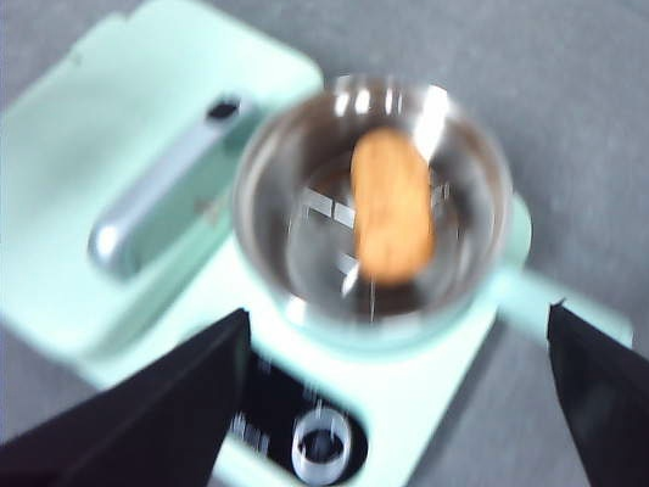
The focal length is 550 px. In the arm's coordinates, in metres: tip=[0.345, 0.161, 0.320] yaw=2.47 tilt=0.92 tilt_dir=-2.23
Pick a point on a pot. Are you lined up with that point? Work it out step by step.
Pot: at (318, 250)
Going straight down, the gripper lands at: (400, 451)
Error right in the picture ≈ -0.052 m
Error up in the picture ≈ 0.108 m
Picture right, in the arm's axes = (cos(yaw), sin(yaw)) = (cos(2.47), sin(2.47)) = (-0.783, 0.622)
Picture up, in the arm's axes = (-sin(yaw), cos(yaw)) = (-0.622, -0.783)
Move = error right · picture right + error up · picture up = -0.052 · (-0.783, 0.622) + 0.108 · (-0.622, -0.783) = (-0.026, -0.117) m
Target = tip + move = (0.345, 0.161) + (-0.026, -0.117) = (0.319, 0.044) m
Length of the move = √((-0.026)² + (-0.117)²) = 0.120 m
Lined up (within 0.02 m)? 0.120 ≥ 0.02, so no
